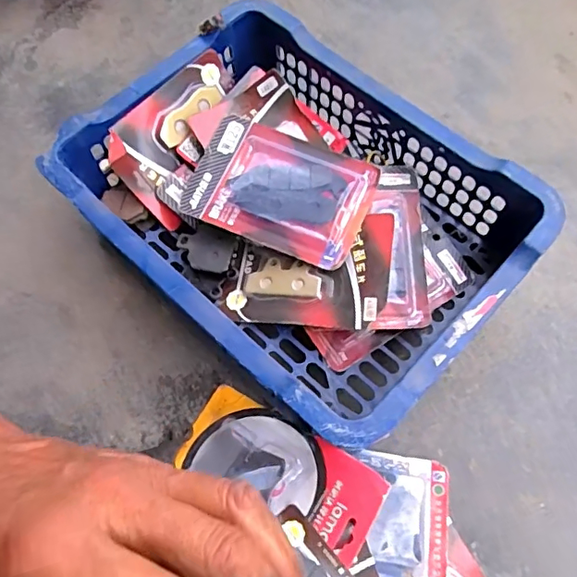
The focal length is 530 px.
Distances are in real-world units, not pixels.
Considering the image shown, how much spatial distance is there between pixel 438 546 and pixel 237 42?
48.3cm

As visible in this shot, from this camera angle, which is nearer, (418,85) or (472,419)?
(472,419)

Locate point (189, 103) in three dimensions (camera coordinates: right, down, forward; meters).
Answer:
(-0.094, -0.175, 0.502)

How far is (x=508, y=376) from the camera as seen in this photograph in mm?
481

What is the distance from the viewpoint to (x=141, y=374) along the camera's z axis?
0.487 m

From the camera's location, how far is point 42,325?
0.512 metres

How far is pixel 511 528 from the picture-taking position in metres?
0.429

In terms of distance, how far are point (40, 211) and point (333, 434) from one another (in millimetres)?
419

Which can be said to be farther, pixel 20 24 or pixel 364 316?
pixel 20 24

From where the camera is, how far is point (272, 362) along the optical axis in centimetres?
37.2

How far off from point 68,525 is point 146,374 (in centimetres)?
31.6

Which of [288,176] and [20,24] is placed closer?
[288,176]

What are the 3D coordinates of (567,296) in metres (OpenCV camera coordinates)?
(0.273, 0.008, 0.513)

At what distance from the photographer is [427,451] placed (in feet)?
1.494

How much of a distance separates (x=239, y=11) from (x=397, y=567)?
0.497 meters

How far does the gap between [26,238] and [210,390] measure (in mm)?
261

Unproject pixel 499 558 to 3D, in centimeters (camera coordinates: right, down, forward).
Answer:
(17.1, 21.8, 42.1)

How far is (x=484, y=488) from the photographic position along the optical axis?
0.442 meters

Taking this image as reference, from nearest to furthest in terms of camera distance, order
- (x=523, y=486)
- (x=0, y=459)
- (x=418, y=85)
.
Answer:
(x=0, y=459), (x=523, y=486), (x=418, y=85)

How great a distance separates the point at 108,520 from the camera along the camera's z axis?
7.16 inches

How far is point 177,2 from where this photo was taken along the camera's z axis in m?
0.697

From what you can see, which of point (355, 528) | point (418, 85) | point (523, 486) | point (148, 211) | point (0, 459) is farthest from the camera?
point (418, 85)

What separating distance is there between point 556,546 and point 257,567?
354 mm
